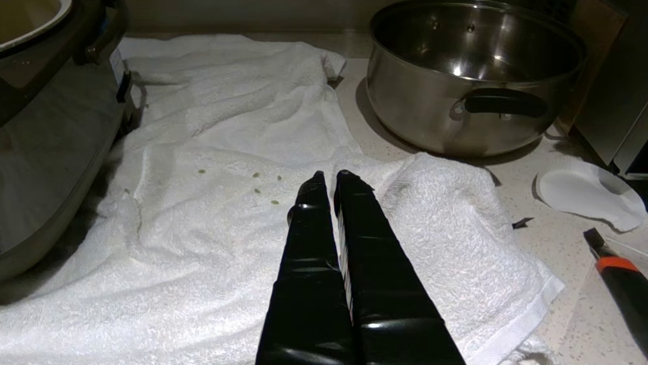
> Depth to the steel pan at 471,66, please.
606 mm
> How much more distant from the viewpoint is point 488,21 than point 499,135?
126 mm
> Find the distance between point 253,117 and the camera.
540 mm
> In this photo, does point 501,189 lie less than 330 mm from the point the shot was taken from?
Nope
